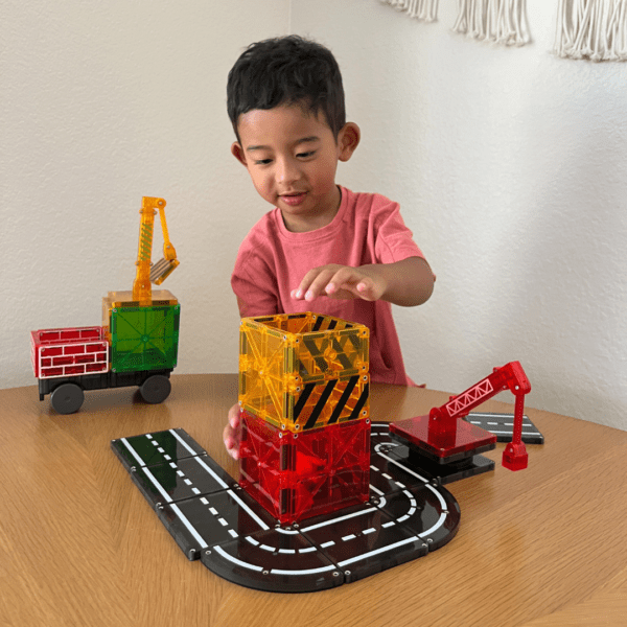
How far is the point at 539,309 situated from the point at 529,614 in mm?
703

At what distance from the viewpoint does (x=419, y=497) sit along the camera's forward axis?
555mm

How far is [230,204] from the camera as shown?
130 cm

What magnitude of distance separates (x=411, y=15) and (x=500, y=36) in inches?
8.0

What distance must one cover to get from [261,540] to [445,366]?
78cm

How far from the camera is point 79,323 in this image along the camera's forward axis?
44.8 inches

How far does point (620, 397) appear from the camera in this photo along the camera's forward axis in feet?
3.06

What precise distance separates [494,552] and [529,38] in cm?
84

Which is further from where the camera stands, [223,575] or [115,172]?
[115,172]

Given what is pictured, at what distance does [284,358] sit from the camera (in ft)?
1.64

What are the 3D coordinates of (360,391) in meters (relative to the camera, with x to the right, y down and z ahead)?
(0.04, 0.07, 0.54)

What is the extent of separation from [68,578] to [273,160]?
1.65 feet

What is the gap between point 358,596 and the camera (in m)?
0.42

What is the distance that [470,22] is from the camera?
1027mm

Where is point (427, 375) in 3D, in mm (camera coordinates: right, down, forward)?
(240, 131, 1224)

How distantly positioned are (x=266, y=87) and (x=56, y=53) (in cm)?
55

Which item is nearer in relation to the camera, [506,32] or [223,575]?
[223,575]

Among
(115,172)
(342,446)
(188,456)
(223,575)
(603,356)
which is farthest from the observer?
(115,172)

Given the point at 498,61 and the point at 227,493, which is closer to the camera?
the point at 227,493

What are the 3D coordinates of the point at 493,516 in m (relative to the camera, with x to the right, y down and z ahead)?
(0.17, 0.19, 0.54)

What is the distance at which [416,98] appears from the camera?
115cm

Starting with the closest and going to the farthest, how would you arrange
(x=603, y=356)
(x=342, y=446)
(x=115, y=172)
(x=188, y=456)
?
1. (x=342, y=446)
2. (x=188, y=456)
3. (x=603, y=356)
4. (x=115, y=172)

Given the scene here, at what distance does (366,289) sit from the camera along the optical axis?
21.8 inches
